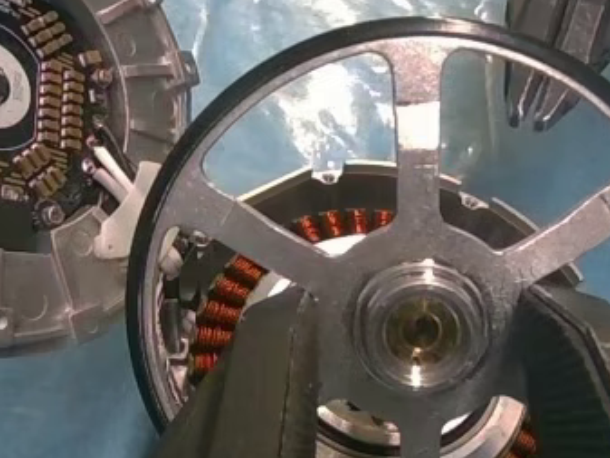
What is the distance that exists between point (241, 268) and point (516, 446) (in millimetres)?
63

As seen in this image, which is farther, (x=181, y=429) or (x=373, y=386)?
(x=373, y=386)

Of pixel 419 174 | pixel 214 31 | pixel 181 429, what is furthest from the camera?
pixel 214 31

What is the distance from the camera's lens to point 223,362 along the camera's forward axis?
75 millimetres

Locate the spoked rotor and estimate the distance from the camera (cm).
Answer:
(413, 326), 9.2 cm

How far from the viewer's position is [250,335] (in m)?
0.08

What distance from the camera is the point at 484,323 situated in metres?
0.09

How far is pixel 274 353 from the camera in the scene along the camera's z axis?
0.07m

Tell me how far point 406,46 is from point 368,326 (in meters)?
0.04

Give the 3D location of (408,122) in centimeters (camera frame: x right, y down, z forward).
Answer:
(1.3, -1.4, 9.0)

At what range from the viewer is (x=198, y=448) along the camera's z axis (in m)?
0.07

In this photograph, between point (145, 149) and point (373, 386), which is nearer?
point (373, 386)

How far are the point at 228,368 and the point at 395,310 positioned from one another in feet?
0.09

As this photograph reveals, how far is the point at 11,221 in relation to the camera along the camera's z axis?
12.0 centimetres

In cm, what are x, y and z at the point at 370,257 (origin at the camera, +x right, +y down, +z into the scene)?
(0.9, 0.4, 9.2)

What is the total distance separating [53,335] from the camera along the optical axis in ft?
0.38

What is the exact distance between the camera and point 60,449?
0.15 meters

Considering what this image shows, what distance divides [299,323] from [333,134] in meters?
0.16
